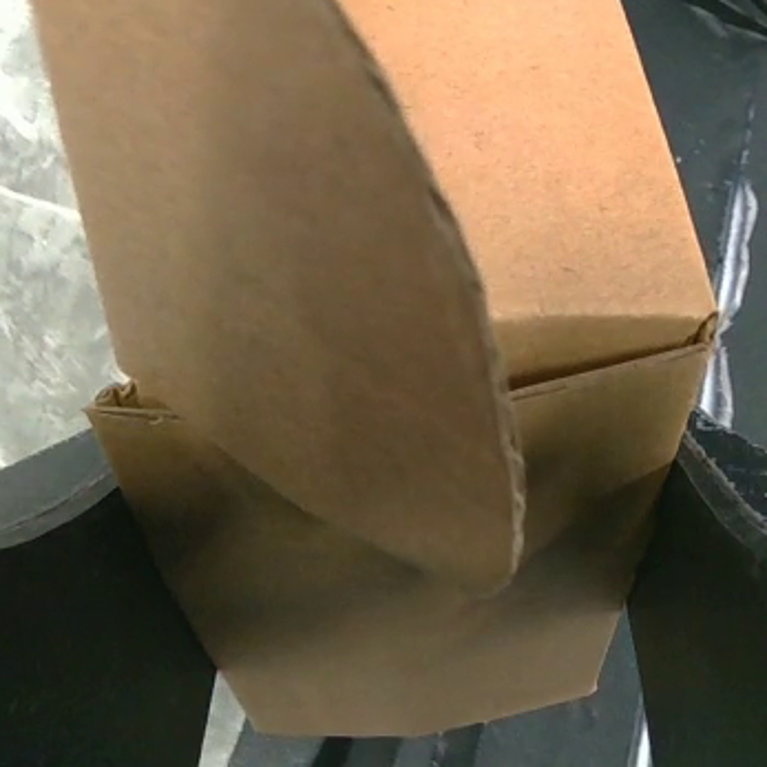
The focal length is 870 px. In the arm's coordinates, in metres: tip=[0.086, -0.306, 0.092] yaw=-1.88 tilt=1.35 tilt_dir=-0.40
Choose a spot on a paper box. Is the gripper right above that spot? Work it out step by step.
Paper box: pixel (522, 272)
Spot straight below the gripper: (438, 371)
Offset right in the image ≈ -0.014 m (measured parallel to the ground, though from here the point appears right of the landing spot)
Offset up in the image ≈ -0.012 m (measured parallel to the ground, though from here the point appears above the landing spot)
Image right, in the arm's axes = (cos(yaw), sin(yaw)) = (cos(-1.88), sin(-1.88)) = (-0.304, -0.953)
Image up, in the arm's axes = (-sin(yaw), cos(yaw)) = (0.953, -0.304)
Move = offset right × image right + offset up × image up = -0.014 × (-0.304, -0.953) + (-0.012) × (0.953, -0.304) = (-0.007, 0.017) m
Goal = tip + move = (0.086, -0.306) + (-0.007, 0.017) = (0.079, -0.289) m
Distance to move = √((-0.007)² + 0.017²) = 0.018 m
Lined up (within 0.02 m)? 0.018 < 0.02, so yes
